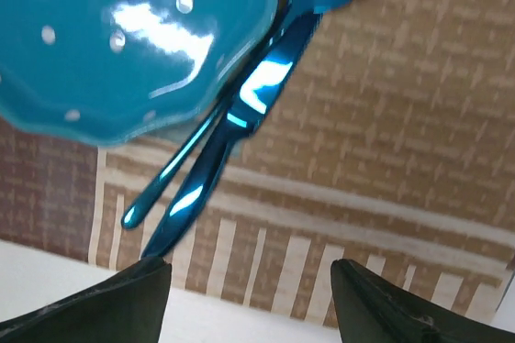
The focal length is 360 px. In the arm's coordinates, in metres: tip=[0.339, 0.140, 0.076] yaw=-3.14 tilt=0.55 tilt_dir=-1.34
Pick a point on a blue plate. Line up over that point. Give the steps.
Blue plate: pixel (98, 72)
Spot straight below the gripper: (265, 213)
Error right in the picture ≈ -0.087 m
Error up in the picture ≈ 0.075 m
Picture right, in the arm's axes = (cos(yaw), sin(yaw)) = (cos(-3.14), sin(-3.14)) = (-1.000, -0.002)
Picture up, in the arm's axes = (-sin(yaw), cos(yaw)) = (0.002, -1.000)
Move = error right · picture right + error up · picture up = -0.087 · (-1.000, -0.002) + 0.075 · (0.002, -1.000) = (0.087, -0.075) m
Target = tip + move = (0.339, 0.140) + (0.087, -0.075) = (0.426, 0.065) m
Length of the move = √(0.087² + (-0.075)²) = 0.115 m
Already lined up (within 0.02 m)? 0.115 ≥ 0.02, so no
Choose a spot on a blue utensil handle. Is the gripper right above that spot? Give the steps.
Blue utensil handle: pixel (190, 199)
Spot straight below the gripper: (265, 213)
Error right in the picture ≈ -0.043 m
Error up in the picture ≈ 0.007 m
Picture right, in the arm's axes = (cos(yaw), sin(yaw)) = (cos(-3.14), sin(-3.14)) = (-1.000, -0.002)
Picture up, in the arm's axes = (-sin(yaw), cos(yaw)) = (0.002, -1.000)
Move = error right · picture right + error up · picture up = -0.043 · (-1.000, -0.002) + 0.007 · (0.002, -1.000) = (0.043, -0.007) m
Target = tip + move = (0.339, 0.140) + (0.043, -0.007) = (0.382, 0.133) m
Length of the move = √(0.043² + (-0.007)²) = 0.044 m
Lined up (within 0.02 m)? 0.044 ≥ 0.02, so no
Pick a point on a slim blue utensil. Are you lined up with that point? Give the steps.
Slim blue utensil: pixel (258, 94)
Spot straight below the gripper: (265, 213)
Error right in the picture ≈ -0.004 m
Error up in the picture ≈ 0.065 m
Picture right, in the arm's axes = (cos(yaw), sin(yaw)) = (cos(-3.14), sin(-3.14)) = (-1.000, -0.002)
Picture up, in the arm's axes = (-sin(yaw), cos(yaw)) = (0.002, -1.000)
Move = error right · picture right + error up · picture up = -0.004 · (-1.000, -0.002) + 0.065 · (0.002, -1.000) = (0.004, -0.065) m
Target = tip + move = (0.339, 0.140) + (0.004, -0.065) = (0.343, 0.075) m
Length of the move = √(0.004² + (-0.065)²) = 0.065 m
Lined up (within 0.02 m)? 0.065 ≥ 0.02, so no
